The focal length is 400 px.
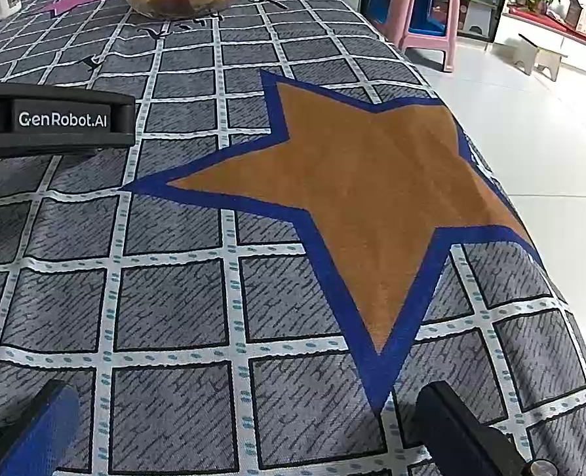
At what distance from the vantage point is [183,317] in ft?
0.413

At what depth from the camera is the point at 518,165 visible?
3.939 feet

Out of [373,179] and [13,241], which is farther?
[373,179]

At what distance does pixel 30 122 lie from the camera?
96 millimetres

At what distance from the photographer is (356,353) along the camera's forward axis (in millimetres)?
121

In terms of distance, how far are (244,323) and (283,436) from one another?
0.127 feet

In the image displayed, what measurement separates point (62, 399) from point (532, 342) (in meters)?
0.151

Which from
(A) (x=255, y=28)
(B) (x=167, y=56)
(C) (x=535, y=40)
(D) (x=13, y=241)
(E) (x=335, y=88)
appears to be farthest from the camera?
(C) (x=535, y=40)

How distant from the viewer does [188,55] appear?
257 mm

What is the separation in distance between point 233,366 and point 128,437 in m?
0.038

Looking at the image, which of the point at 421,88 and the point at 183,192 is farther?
the point at 421,88

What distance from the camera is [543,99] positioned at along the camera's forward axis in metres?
1.632

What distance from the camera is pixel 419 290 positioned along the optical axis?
13.7cm

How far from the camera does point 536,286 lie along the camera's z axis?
0.450 feet

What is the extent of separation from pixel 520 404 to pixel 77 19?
463 mm

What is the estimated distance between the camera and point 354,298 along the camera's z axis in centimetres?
13.5

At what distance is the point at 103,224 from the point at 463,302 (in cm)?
13.9

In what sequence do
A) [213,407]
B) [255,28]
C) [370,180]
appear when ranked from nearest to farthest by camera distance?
[213,407] < [370,180] < [255,28]

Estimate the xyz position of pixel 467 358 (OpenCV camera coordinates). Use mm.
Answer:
(58, 38, 120)

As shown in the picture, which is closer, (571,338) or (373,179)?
(571,338)

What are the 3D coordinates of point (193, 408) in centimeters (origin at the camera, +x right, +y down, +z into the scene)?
(-2.8, 4.9, 10.6)

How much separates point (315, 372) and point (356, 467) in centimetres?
3.2

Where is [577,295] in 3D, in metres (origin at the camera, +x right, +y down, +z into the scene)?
(0.749, 0.131, 0.862)
